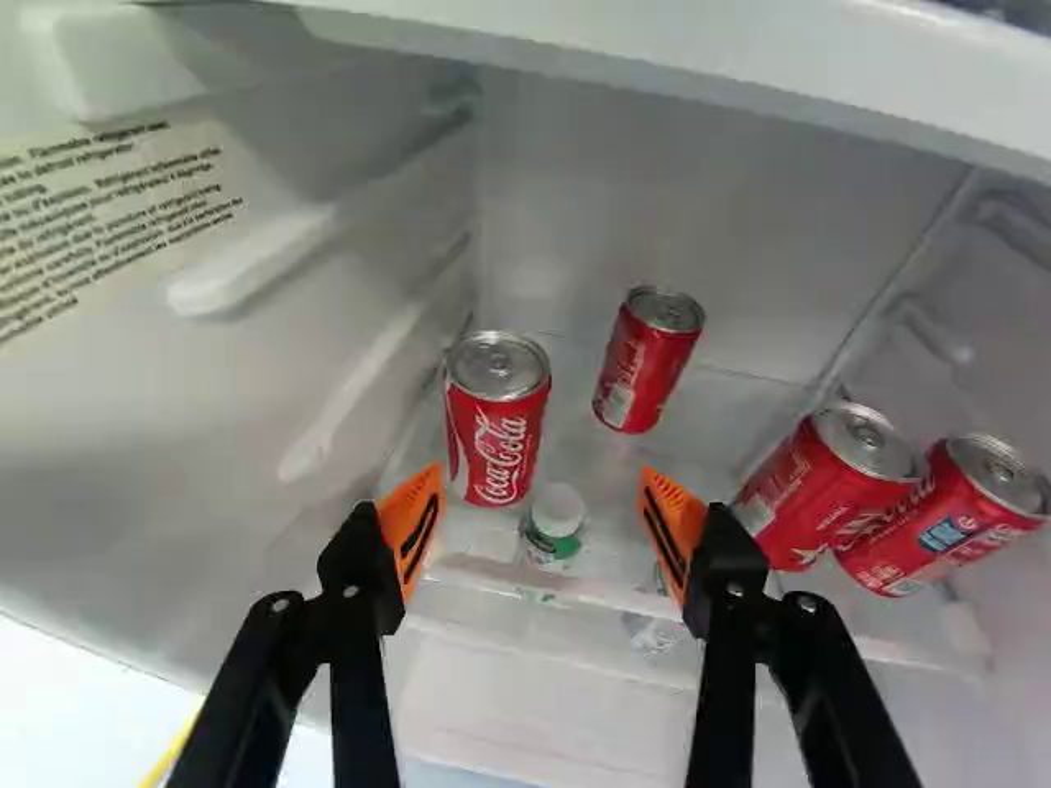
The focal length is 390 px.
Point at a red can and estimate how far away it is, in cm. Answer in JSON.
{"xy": [498, 430], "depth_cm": 20.2}
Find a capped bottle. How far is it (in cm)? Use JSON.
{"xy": [555, 522], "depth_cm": 29.8}
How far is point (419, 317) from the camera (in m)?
0.269
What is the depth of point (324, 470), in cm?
19.6
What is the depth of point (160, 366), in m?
0.108
